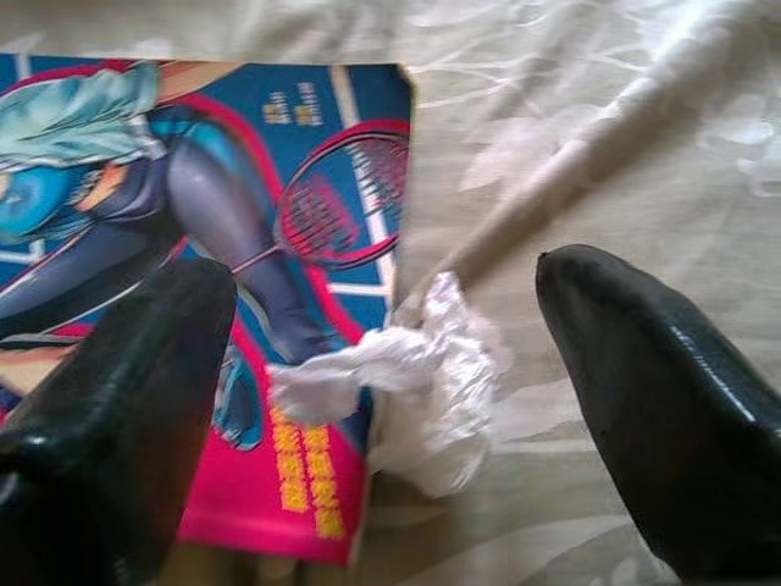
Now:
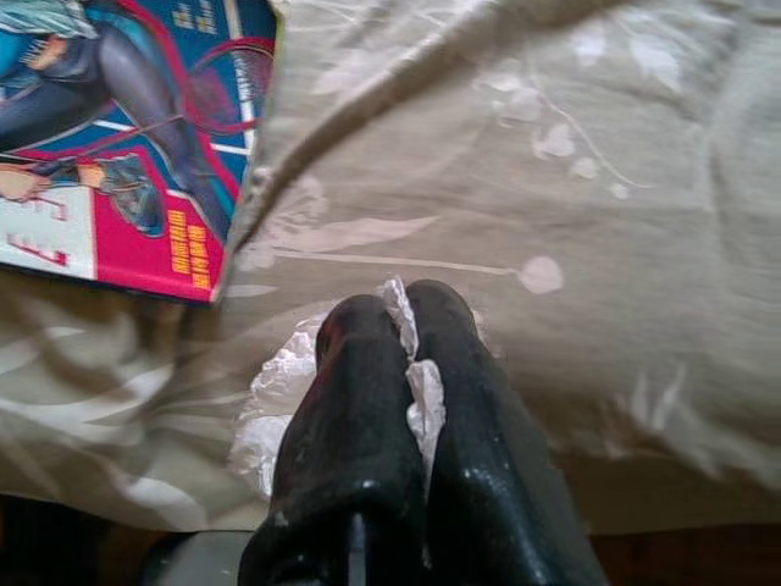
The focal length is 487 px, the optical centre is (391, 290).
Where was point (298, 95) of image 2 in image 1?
[442, 195]
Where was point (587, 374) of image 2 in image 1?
out of view
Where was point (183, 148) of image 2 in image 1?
[286, 296]
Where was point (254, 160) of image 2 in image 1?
[393, 301]
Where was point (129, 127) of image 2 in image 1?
hidden
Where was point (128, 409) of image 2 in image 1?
out of view
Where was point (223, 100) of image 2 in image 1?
[341, 216]
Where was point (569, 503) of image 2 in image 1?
on the gripper
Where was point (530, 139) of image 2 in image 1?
out of view
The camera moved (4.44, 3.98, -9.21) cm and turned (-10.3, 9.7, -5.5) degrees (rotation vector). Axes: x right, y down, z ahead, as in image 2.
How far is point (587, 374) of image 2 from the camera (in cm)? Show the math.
Match in image 1: out of view, so can't triangulate
Depth by eye ≈ 28.7 cm
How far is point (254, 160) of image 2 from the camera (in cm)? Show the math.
Match in image 1: (393, 301)
Lens distortion: small
Without the rotation = (393, 301) rotated by (10.3, -9.7, 5.5) degrees = (312, 208)
Disparity in x = 312 - 254 = 58 px
Pixels from centre = 312 - 391 = -79 px
Depth = (focal length · move right - pixels from centre · move ahead) / disparity = (487 · 4.44 - (-79) · (-9.21)) / 58 = (2162.28 - 727.59) / 58 = 1434.69 / 58 = 24.7 cm
